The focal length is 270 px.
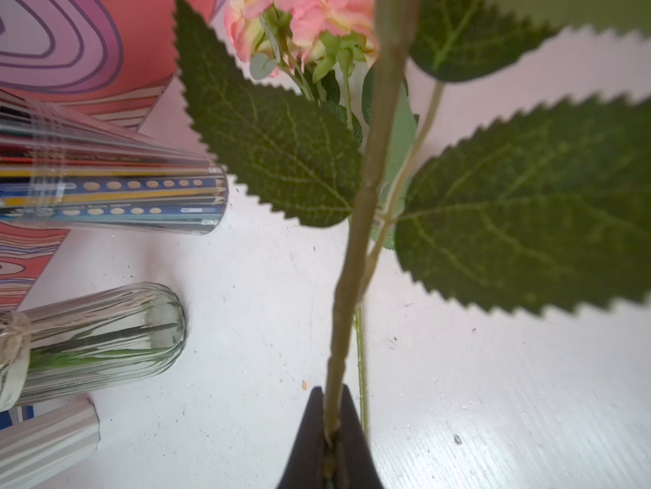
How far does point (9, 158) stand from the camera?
0.550 ft

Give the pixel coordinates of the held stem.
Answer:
(363, 203)

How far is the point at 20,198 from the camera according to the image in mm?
180

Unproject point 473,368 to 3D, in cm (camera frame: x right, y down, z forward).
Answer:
(10.1, 7.9, 18.3)

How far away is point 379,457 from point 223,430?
0.18m

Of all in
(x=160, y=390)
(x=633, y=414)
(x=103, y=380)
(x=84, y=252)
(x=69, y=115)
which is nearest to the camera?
(x=633, y=414)

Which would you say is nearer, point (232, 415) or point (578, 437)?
point (578, 437)

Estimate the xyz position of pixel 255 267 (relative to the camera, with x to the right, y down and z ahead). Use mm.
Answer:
(-71, 22, 282)

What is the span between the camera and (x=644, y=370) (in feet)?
0.47

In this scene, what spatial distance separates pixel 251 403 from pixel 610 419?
279 mm

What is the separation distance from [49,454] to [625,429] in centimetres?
62.5

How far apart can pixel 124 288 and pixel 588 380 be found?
0.41 metres

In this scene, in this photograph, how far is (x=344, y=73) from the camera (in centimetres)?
21.5

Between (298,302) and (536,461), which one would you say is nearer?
(536,461)

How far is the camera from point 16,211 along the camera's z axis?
18.4cm

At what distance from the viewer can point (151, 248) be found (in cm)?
37.6

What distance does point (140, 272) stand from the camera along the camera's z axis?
0.39m

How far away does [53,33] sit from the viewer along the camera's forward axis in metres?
0.31
